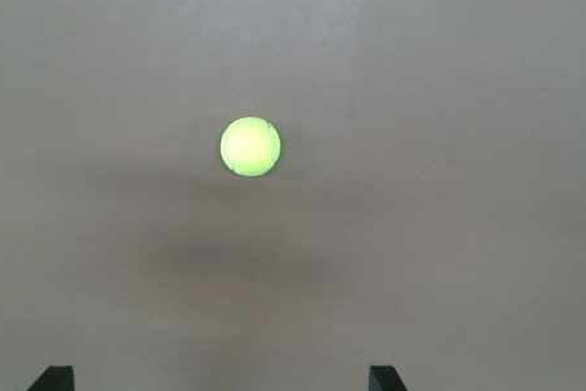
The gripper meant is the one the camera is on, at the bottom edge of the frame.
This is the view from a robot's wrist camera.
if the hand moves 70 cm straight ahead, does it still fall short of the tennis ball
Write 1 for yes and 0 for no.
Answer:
0
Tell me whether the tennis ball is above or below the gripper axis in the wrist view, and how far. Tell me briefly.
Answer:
Looks like 7.1 cm up.
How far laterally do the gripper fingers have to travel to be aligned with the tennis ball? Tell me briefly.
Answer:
My estimate is 0.7 cm to the right.
